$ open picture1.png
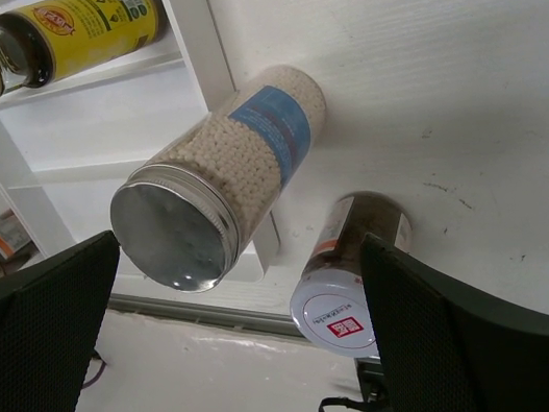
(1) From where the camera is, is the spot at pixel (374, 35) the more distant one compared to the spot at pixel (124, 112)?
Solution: no
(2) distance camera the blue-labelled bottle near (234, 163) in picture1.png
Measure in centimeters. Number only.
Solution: 17.5
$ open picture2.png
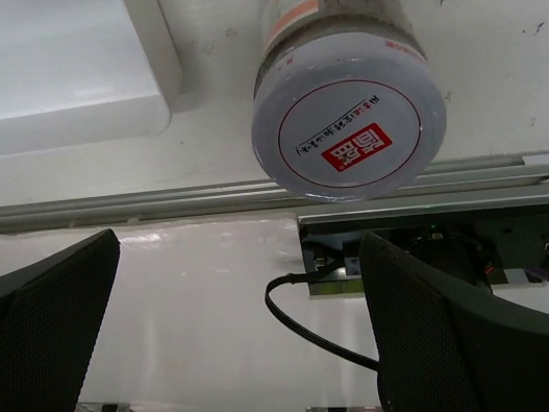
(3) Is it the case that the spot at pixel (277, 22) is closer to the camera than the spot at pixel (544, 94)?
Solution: yes
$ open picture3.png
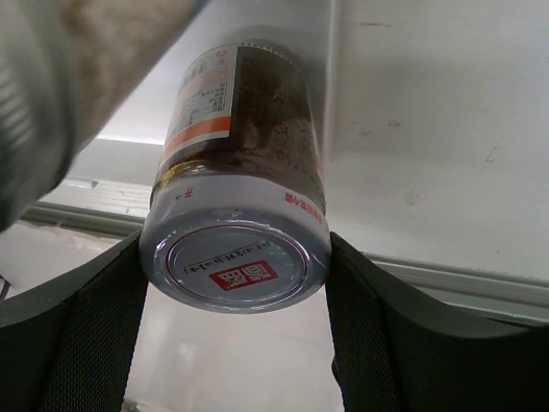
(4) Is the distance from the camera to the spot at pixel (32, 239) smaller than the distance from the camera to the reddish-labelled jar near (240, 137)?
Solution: no
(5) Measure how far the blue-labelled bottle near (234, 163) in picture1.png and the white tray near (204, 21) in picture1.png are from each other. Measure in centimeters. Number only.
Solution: 12.8
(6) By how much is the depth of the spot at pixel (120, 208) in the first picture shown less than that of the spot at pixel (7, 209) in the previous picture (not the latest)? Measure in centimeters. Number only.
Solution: 14.7
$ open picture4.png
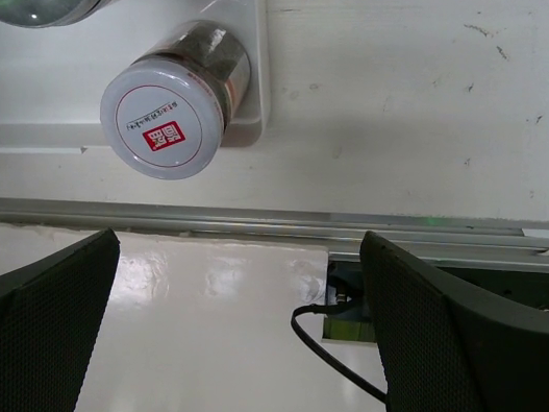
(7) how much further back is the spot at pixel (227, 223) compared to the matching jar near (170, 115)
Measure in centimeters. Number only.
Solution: 17.3
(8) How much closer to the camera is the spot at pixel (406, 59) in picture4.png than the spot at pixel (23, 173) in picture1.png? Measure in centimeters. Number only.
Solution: 14.7
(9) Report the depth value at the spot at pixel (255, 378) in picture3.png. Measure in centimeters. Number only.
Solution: 48.6
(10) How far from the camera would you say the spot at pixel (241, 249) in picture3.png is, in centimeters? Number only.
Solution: 12.1
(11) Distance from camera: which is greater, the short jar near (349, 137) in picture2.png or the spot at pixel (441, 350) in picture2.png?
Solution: short jar near (349, 137) in picture2.png
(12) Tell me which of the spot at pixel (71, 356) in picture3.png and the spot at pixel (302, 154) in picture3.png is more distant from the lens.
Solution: spot at pixel (302, 154) in picture3.png
